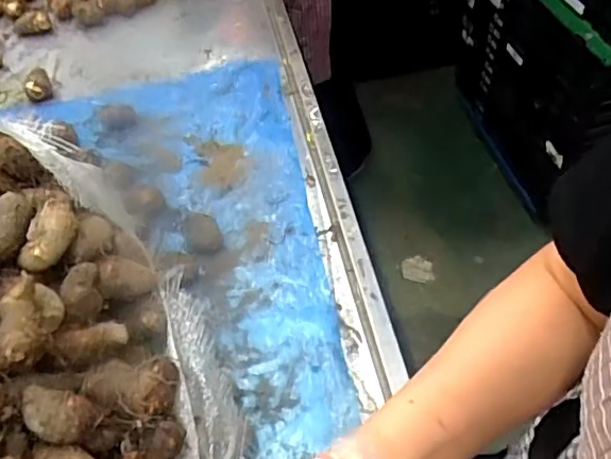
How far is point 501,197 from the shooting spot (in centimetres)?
172.6

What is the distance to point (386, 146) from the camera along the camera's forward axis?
70.66 inches

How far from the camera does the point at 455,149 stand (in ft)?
5.888

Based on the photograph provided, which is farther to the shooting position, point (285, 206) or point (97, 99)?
point (97, 99)

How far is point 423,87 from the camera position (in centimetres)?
189.8

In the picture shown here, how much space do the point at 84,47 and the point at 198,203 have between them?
1.438 ft

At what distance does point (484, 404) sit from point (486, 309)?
68 mm

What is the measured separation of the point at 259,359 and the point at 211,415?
115 millimetres

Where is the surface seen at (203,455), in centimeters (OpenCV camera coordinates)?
(-8.4, 18.7, 49.1)

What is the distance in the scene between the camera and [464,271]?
1.629 meters

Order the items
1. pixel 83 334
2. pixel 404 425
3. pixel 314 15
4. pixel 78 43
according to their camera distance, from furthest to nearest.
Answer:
pixel 314 15, pixel 78 43, pixel 83 334, pixel 404 425

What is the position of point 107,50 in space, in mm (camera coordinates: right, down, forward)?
(-332, -301, 987)

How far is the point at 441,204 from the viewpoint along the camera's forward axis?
5.707 ft

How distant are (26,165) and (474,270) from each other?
1.349 m

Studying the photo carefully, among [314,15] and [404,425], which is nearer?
[404,425]

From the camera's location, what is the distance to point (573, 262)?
0.348 m

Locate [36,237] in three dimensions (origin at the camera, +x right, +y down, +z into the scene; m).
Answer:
(-0.215, 0.006, 0.473)

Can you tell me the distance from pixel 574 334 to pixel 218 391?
0.958 ft

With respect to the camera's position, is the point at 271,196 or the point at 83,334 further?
the point at 271,196

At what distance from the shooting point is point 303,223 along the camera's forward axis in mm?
702

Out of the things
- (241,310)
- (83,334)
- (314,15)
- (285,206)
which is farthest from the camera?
(314,15)

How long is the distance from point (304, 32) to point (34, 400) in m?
0.922

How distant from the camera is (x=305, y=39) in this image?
1.180 m
